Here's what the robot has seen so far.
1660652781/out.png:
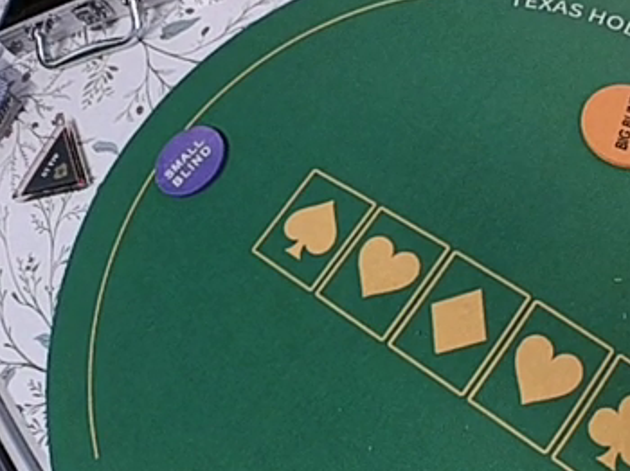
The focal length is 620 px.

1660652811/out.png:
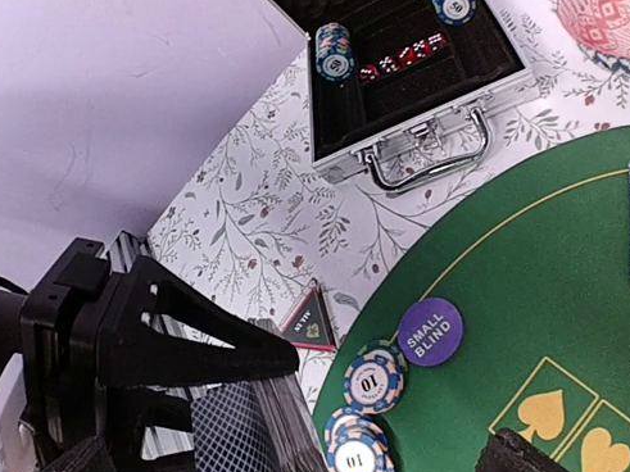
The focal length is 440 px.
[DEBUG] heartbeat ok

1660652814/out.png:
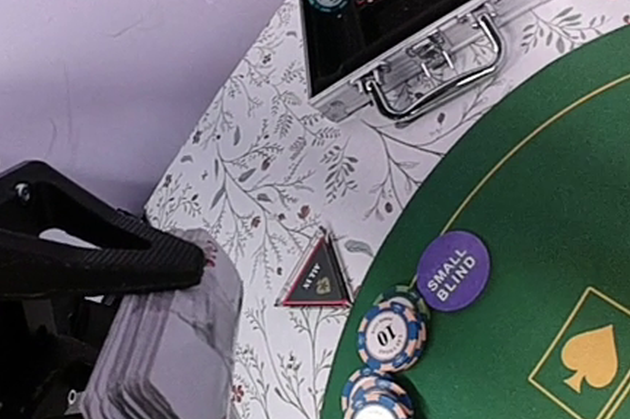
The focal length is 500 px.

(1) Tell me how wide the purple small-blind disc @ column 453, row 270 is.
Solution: 46 millimetres
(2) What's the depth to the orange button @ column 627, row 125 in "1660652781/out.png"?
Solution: 273 millimetres
